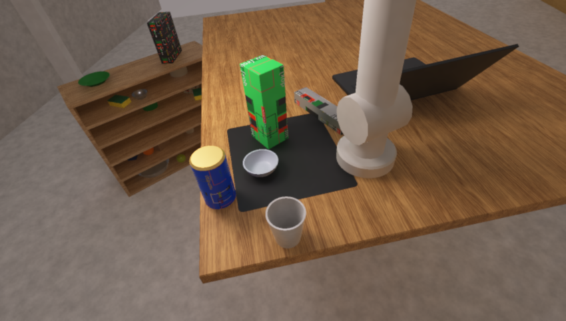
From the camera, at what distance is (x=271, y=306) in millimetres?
1317

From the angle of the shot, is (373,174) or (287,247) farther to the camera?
(373,174)

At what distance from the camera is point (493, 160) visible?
0.640 meters

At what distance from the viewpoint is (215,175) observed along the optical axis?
52.0cm

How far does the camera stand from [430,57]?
1.014 metres

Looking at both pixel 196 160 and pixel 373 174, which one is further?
pixel 373 174

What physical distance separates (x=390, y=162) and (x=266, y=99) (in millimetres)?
298

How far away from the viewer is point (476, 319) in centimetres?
122.7

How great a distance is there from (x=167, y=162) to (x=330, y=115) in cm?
160.2

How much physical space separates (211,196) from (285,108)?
0.876ft

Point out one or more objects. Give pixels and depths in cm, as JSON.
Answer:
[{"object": "box", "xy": [265, 99], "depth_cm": 62.2}, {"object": "bowl", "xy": [260, 162], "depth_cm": 67.5}, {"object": "cup", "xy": [286, 219], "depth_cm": 53.6}]

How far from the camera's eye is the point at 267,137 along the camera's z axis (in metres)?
0.687

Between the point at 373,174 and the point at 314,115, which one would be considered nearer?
the point at 373,174

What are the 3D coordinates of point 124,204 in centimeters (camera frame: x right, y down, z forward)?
(-99.5, 27.9, 180.5)

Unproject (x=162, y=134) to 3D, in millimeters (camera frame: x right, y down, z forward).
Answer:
(-768, -164, 1832)

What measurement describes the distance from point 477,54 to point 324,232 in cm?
52.7

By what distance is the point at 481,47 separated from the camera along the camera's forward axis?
104.2 centimetres

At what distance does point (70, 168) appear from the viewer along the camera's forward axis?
208.5cm
